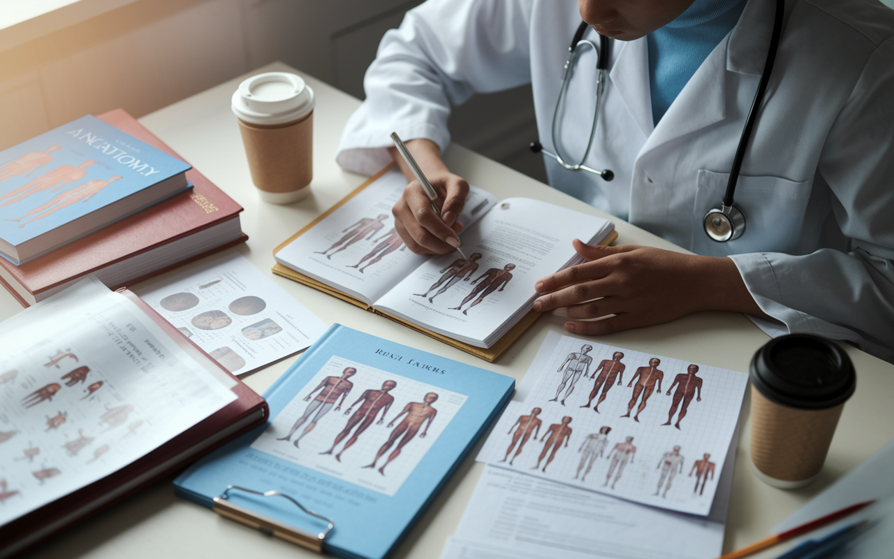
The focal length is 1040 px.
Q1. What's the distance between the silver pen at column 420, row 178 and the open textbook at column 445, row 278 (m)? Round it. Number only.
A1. 0.11

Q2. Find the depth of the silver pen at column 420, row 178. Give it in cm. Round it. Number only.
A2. 105

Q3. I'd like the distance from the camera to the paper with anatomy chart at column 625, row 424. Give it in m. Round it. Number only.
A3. 0.87

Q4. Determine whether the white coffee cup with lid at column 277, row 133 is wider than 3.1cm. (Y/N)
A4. Y

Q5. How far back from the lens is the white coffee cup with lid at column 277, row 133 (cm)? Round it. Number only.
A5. 107

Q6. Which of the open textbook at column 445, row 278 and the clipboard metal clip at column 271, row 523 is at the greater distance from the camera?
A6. open textbook

